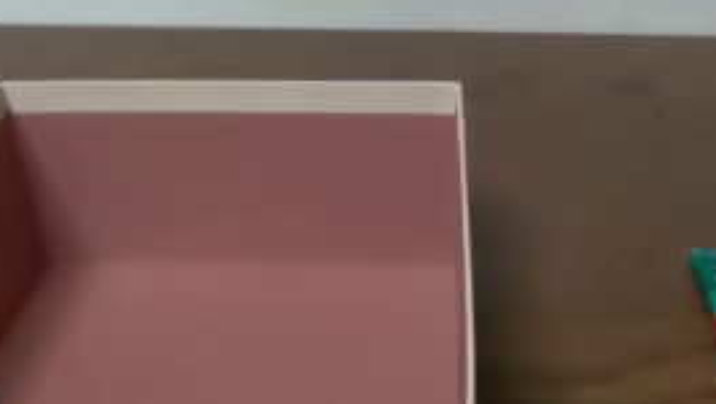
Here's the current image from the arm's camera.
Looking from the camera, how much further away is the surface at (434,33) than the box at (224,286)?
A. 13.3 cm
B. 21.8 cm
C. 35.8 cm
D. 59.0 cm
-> B
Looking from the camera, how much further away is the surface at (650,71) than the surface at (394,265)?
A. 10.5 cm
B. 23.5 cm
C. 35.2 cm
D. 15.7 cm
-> D
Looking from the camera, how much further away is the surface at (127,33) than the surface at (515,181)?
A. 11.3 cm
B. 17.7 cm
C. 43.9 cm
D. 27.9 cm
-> B
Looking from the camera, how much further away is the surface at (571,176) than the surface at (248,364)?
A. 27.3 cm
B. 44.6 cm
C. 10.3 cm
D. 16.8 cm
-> C
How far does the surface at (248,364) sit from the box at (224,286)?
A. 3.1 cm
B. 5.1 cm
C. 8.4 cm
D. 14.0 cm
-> B
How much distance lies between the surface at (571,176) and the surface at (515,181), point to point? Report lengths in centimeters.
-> 3.1 cm
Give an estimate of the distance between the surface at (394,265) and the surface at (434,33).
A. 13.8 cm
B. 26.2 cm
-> B
